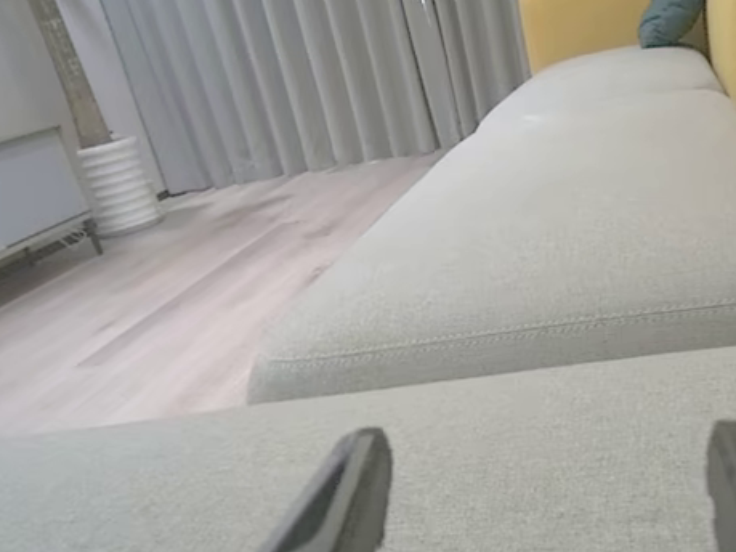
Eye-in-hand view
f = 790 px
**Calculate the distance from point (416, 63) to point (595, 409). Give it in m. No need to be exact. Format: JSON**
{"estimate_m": 3.7}

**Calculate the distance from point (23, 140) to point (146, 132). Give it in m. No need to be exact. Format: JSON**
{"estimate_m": 1.4}

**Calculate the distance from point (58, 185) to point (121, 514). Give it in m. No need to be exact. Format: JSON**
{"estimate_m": 3.1}

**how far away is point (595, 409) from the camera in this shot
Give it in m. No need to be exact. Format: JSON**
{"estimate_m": 0.4}

